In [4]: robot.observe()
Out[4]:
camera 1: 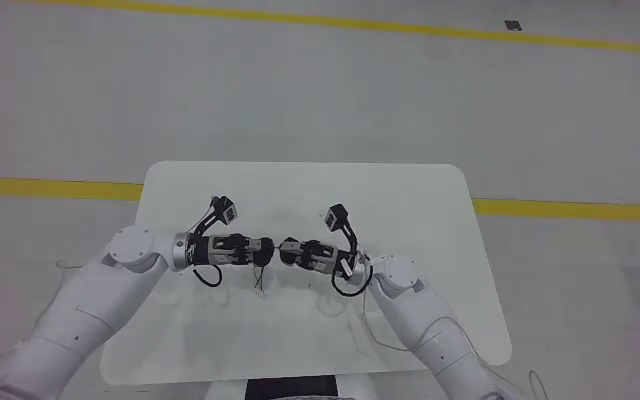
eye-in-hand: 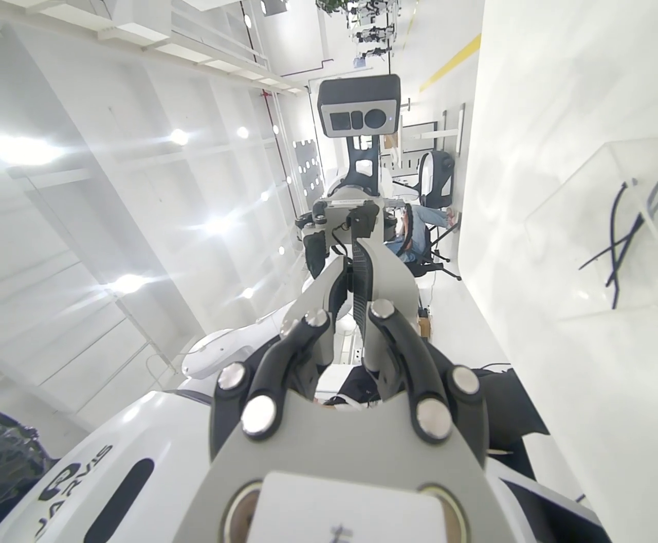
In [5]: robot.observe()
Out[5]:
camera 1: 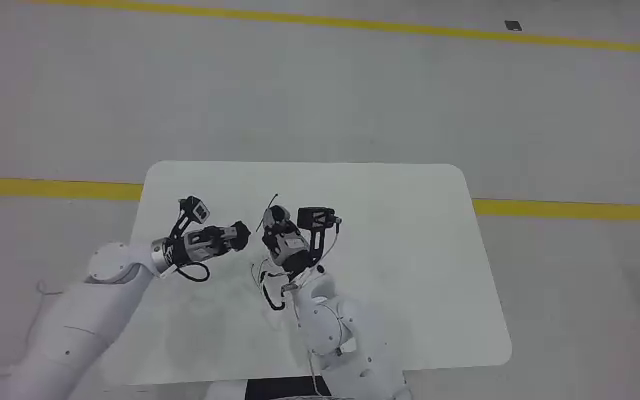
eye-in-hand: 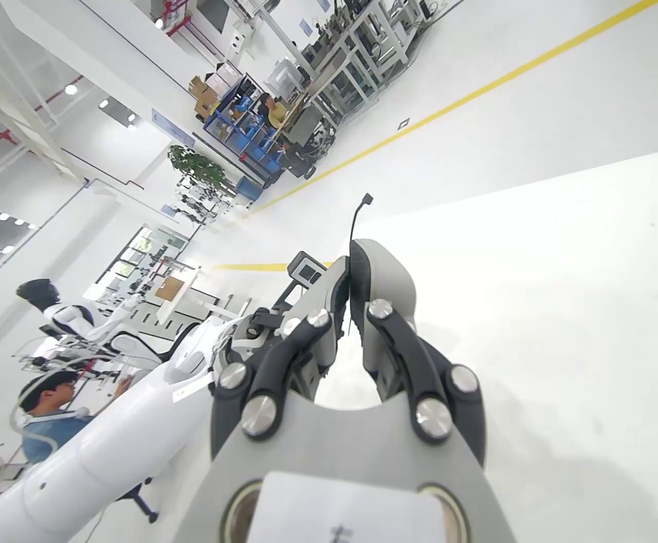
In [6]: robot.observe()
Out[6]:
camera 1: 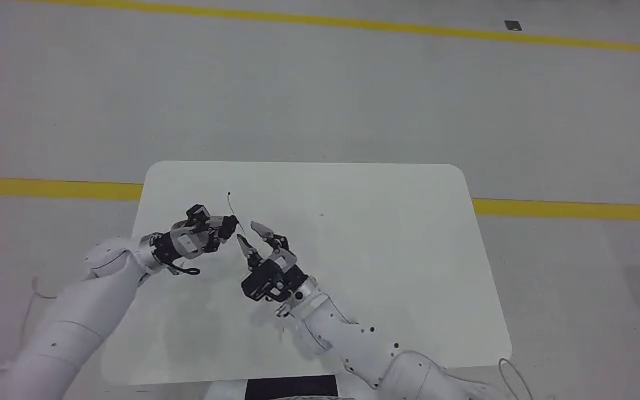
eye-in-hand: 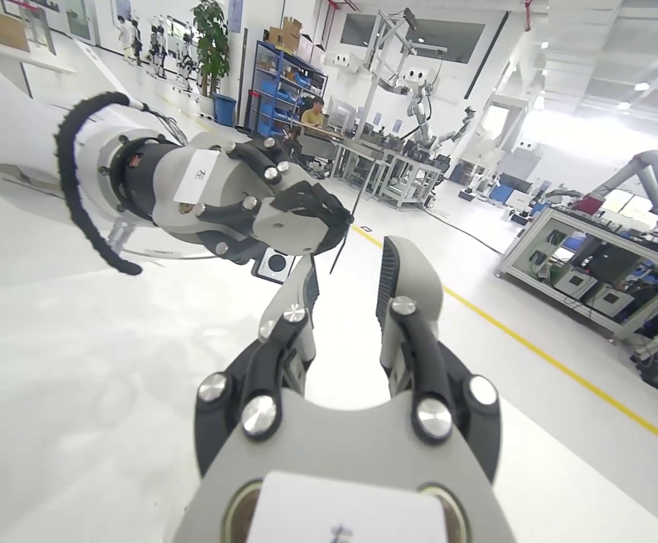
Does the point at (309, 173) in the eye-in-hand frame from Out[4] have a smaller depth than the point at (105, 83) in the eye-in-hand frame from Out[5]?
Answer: no
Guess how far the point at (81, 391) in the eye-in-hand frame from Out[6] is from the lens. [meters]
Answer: 0.22
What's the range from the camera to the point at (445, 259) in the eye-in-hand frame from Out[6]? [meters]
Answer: 2.72
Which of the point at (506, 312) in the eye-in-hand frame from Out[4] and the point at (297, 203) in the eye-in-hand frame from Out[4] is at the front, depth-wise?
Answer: point at (506, 312) in the eye-in-hand frame from Out[4]
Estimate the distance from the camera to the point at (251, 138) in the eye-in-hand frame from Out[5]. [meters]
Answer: 4.47
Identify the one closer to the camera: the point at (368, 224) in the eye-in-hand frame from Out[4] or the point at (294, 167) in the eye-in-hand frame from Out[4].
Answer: point at (368, 224) in the eye-in-hand frame from Out[4]
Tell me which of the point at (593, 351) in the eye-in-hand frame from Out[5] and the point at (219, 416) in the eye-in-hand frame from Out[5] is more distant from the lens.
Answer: point at (593, 351) in the eye-in-hand frame from Out[5]
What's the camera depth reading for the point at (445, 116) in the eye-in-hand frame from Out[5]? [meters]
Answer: 1.89
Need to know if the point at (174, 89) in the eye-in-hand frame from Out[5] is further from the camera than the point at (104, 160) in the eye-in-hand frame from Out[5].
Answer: no
